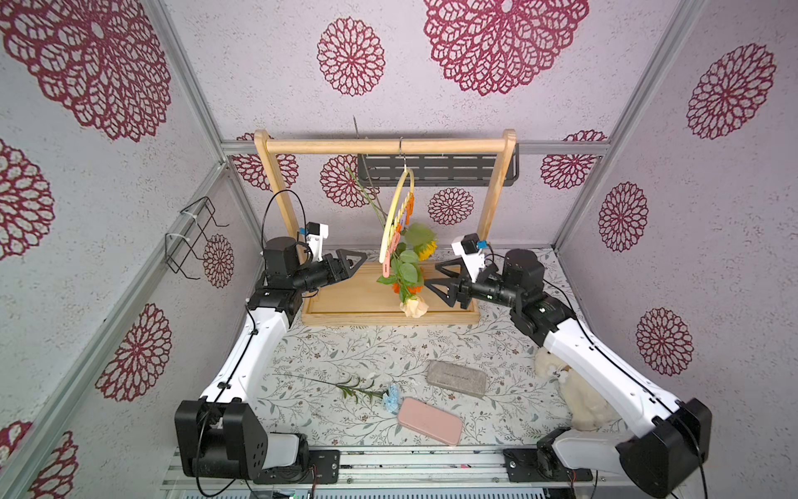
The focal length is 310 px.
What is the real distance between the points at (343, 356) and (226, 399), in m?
0.533
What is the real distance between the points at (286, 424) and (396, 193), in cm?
66.2
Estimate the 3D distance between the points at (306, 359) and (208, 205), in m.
0.521
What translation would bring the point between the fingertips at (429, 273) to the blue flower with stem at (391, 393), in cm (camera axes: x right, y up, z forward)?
-8.8, -31.7, 13.3
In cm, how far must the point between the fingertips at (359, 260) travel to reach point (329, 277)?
10.2
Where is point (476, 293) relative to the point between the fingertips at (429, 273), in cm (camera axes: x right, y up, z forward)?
9.0, -4.2, -6.0
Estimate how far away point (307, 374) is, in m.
0.910
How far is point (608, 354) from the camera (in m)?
0.477
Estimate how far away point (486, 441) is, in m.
0.797
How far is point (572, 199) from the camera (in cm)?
111.5
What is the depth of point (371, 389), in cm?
87.8
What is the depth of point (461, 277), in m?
0.618
